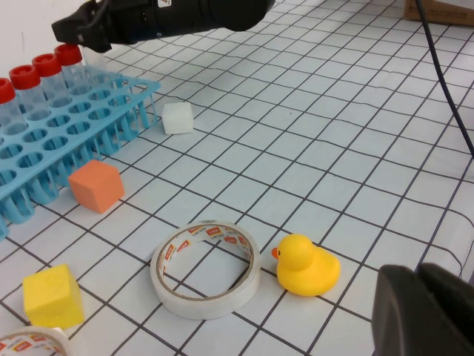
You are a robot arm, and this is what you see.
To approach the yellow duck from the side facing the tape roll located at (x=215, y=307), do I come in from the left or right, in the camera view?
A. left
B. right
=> A
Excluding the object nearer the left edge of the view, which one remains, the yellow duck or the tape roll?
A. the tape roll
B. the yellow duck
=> B
